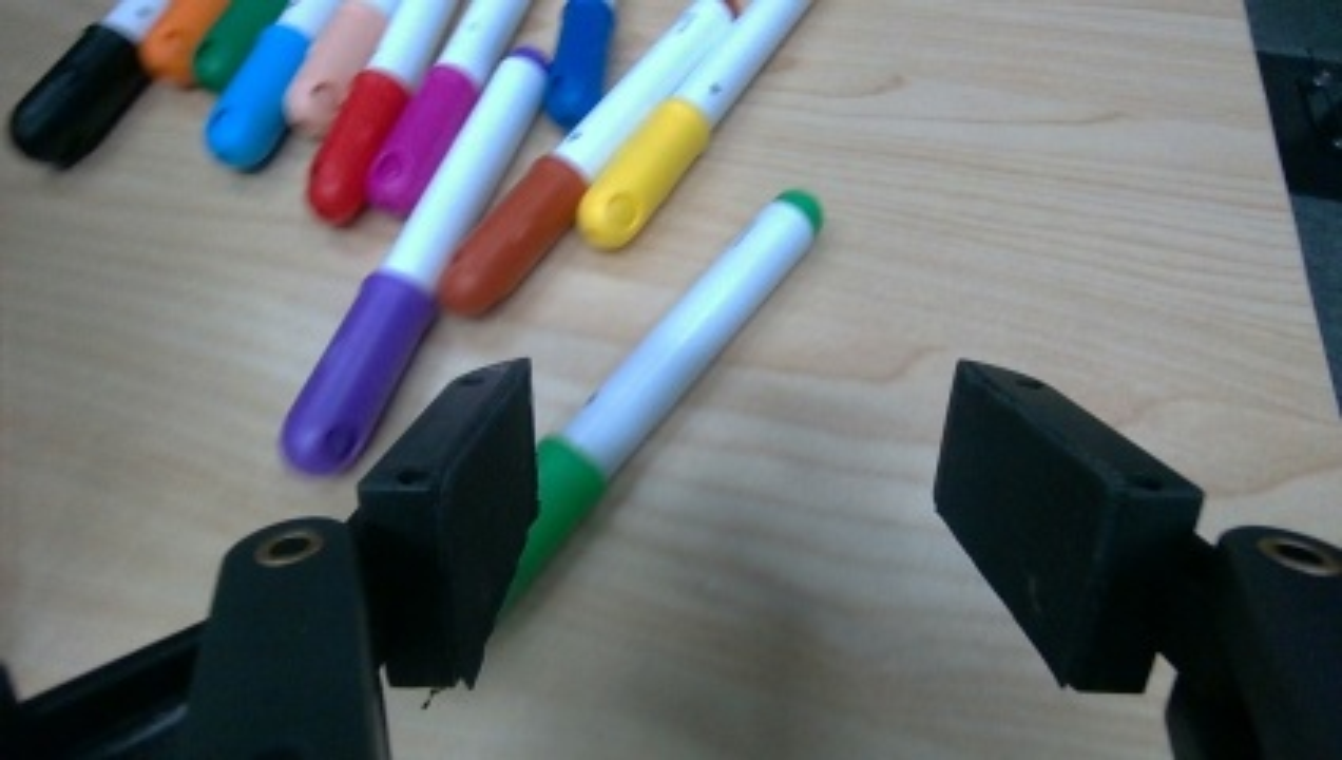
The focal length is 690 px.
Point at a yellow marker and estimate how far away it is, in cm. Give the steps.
Location: (650, 166)
Opposite edges: (671, 99), (710, 131)
Size in the image = √((710 - 671)² + (131 - 99)²) = 50 px
True size ≈ 1.3 cm
Distance = focal length · true size / size in the image = 690 · 1.3 / 50 = 17.9 cm
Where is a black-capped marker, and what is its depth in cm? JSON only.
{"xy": [77, 102], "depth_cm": 19.2}
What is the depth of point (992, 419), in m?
0.09
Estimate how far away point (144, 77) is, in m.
0.21
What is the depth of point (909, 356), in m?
0.17
